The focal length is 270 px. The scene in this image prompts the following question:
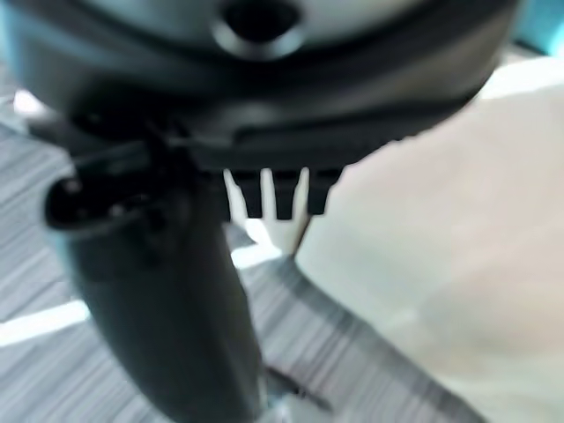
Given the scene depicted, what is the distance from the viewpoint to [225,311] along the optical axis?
0.08 m

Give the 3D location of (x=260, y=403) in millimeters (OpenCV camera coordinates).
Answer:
(-8, 77, 113)

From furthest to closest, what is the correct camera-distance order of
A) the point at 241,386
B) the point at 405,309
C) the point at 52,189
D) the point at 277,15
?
the point at 405,309 → the point at 241,386 → the point at 52,189 → the point at 277,15

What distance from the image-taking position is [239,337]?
9.2cm

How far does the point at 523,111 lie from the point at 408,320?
10.63 inches

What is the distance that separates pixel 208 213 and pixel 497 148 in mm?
298

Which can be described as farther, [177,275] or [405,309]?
[405,309]

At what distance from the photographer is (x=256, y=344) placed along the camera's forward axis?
0.347ft

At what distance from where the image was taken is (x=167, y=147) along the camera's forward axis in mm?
61

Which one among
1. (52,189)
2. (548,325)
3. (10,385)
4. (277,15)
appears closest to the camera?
(277,15)

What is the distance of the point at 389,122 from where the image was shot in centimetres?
5.6

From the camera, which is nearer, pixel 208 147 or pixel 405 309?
pixel 208 147

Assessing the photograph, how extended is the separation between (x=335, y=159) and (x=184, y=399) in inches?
3.59

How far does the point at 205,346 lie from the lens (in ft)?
0.27

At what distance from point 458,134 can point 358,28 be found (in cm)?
27.8

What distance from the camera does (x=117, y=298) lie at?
0.07 m

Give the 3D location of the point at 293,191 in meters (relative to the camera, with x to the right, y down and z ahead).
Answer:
(0.005, -0.011, 0.106)

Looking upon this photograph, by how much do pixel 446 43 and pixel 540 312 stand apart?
27.4cm

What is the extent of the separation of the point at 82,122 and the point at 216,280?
5.0cm

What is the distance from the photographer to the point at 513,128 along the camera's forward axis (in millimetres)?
264

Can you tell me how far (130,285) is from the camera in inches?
2.56

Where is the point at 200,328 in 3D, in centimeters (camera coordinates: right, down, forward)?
(-2.3, 3.2, 7.9)
